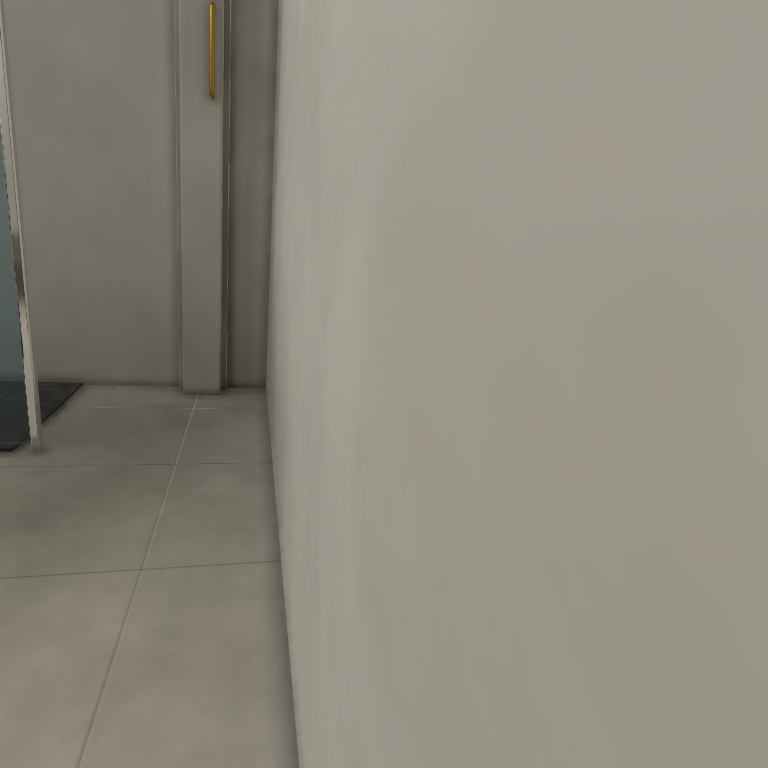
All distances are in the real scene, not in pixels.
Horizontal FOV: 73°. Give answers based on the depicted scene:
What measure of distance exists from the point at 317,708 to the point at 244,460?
0.991m

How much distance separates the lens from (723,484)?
0.257ft

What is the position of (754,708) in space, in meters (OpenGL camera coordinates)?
(0.052, -0.045, -0.073)

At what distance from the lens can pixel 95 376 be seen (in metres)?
1.910

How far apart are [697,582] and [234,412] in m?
1.784

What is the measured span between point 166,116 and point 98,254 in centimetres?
52.0

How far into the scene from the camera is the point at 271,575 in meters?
0.960

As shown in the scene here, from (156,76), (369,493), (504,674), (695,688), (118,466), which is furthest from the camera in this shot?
(156,76)

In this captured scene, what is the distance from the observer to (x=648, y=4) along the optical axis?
0.095 metres

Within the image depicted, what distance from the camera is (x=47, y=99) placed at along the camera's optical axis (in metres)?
1.644

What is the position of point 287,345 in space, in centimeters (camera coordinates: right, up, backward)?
(-18.0, 7.2, -97.1)

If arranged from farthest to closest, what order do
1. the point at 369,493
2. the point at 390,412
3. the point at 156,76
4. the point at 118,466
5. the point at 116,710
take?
the point at 156,76, the point at 118,466, the point at 116,710, the point at 369,493, the point at 390,412

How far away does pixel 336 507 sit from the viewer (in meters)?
0.409

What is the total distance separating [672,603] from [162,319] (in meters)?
2.034

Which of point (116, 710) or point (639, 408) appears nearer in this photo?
point (639, 408)

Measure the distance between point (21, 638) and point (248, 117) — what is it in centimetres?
165.1

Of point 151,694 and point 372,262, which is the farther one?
point 151,694

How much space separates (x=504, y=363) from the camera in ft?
0.479

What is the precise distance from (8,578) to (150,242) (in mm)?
1267

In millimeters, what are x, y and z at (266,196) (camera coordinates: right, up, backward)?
(-424, 676, -1875)

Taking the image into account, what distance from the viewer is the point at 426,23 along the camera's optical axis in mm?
220

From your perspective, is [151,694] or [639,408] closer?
[639,408]

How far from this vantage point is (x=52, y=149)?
5.526 ft
